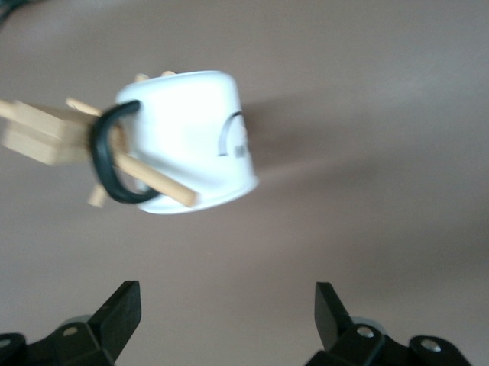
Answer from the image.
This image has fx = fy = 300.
the peg at 156,179 lateral offset from the jaws: left: 42 millimeters
the cup at 189,137 lateral offset from the jaws: left: 30 millimeters
the cup at 189,137 z-depth: 207 millimeters
jaw tips to the peg at 156,179 forward along the approach axis: 11 millimeters
